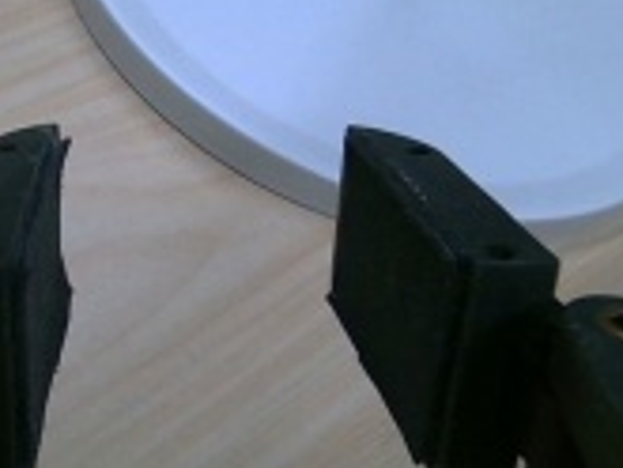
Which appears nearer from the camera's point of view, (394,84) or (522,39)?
(394,84)

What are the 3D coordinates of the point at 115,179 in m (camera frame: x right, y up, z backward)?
(-0.047, 0.013, -0.193)

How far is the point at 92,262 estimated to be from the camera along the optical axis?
179 mm

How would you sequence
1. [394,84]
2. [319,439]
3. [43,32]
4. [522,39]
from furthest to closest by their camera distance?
[522,39], [394,84], [43,32], [319,439]

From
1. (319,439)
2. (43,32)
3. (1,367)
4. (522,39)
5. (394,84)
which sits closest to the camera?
(1,367)

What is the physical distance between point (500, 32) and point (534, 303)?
19.1 cm

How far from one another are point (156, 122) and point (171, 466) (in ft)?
0.287

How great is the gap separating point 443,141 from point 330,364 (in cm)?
7.1

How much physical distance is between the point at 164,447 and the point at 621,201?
14.0 cm

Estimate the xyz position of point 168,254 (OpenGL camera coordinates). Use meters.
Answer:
(-0.033, -0.005, -0.187)

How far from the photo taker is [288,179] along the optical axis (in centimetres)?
20.3

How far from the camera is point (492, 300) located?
0.275 ft

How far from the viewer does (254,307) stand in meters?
0.189

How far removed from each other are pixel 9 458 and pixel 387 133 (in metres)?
0.062

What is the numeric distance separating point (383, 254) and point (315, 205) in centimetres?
10.9

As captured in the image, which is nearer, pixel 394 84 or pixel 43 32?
pixel 43 32

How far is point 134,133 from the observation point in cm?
20.2

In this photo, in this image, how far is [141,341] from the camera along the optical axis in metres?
0.173

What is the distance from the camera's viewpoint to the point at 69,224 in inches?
7.15

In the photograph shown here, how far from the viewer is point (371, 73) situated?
0.230m

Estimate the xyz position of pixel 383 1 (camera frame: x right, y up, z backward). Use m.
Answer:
(0.020, 0.069, -0.249)

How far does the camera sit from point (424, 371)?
0.295ft
